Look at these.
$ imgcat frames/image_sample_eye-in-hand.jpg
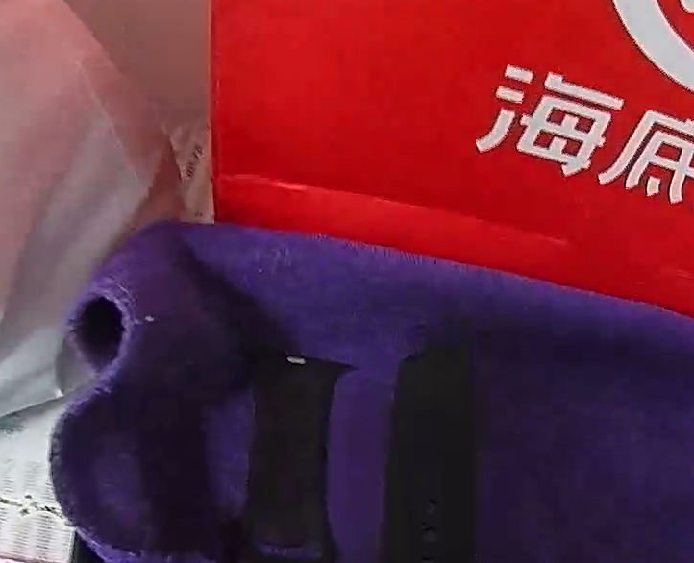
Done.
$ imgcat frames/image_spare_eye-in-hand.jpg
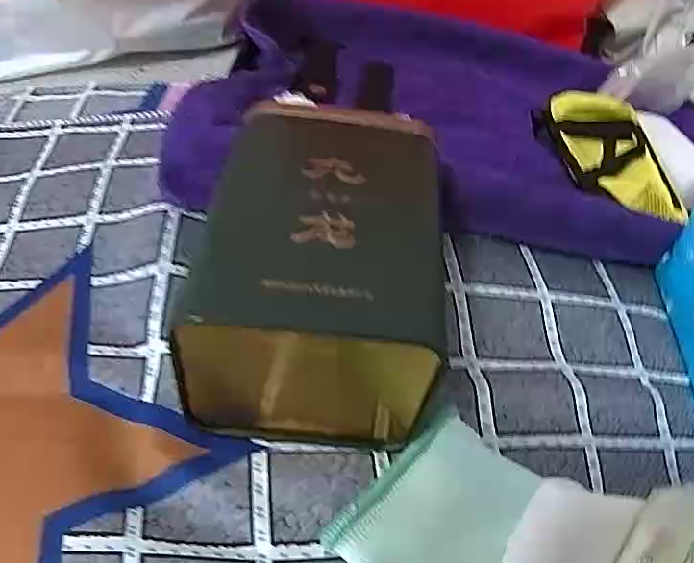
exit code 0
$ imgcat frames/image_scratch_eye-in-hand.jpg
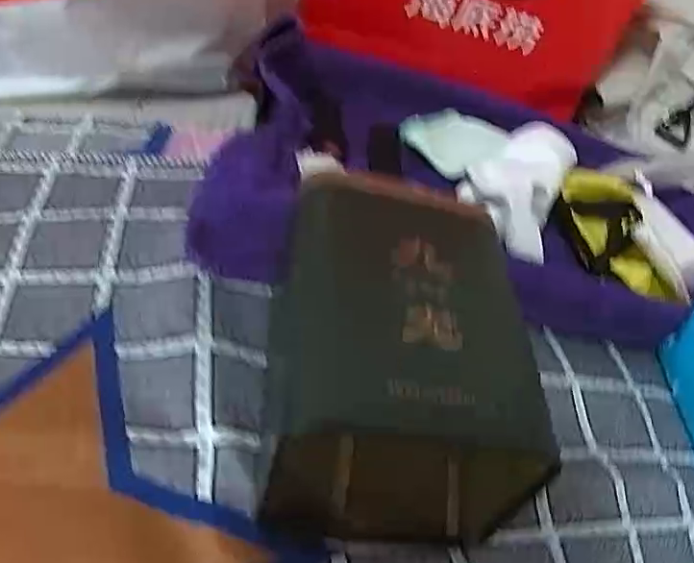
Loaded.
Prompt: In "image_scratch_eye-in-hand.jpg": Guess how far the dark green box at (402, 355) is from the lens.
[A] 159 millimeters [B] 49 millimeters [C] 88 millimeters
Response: [A] 159 millimeters

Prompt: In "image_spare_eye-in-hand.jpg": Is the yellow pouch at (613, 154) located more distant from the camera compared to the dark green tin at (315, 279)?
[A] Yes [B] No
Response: [A] Yes

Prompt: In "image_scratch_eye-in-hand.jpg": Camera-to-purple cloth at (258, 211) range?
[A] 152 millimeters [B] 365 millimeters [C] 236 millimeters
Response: [C] 236 millimeters

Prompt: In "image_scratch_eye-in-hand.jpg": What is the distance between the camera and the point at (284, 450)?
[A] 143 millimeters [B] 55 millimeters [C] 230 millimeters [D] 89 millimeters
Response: [A] 143 millimeters

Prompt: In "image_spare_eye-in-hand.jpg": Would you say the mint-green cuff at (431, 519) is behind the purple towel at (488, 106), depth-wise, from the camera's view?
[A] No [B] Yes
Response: [A] No

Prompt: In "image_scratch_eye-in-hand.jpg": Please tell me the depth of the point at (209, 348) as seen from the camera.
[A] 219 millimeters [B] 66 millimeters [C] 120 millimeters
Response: [A] 219 millimeters

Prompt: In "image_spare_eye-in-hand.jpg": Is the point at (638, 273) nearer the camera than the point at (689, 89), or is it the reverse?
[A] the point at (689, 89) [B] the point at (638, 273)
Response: [B] the point at (638, 273)

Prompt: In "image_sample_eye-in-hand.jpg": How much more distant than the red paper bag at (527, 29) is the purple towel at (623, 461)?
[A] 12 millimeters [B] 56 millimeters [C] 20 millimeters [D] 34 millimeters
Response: [B] 56 millimeters

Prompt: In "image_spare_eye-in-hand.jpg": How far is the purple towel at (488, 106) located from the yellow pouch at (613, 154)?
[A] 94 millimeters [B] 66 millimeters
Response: [A] 94 millimeters

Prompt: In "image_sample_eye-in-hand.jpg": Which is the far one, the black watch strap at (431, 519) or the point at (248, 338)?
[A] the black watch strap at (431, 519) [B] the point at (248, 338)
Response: [B] the point at (248, 338)

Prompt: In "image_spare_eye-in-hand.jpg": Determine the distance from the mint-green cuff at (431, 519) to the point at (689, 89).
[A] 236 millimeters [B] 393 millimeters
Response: [B] 393 millimeters

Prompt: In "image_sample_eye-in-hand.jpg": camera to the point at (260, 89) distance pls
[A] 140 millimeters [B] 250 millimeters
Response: [A] 140 millimeters

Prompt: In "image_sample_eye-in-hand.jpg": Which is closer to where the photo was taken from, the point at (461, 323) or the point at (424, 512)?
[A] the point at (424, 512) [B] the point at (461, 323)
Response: [A] the point at (424, 512)

